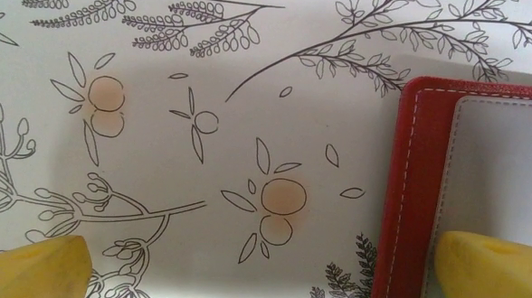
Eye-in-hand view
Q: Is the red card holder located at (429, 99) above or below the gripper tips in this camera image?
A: above
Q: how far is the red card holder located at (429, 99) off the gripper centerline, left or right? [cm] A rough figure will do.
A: right: 4 centimetres
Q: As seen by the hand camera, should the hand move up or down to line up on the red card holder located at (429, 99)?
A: up
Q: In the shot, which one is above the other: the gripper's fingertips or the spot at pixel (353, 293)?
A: the gripper's fingertips
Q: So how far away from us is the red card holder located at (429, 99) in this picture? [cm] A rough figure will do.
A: approximately 9 centimetres
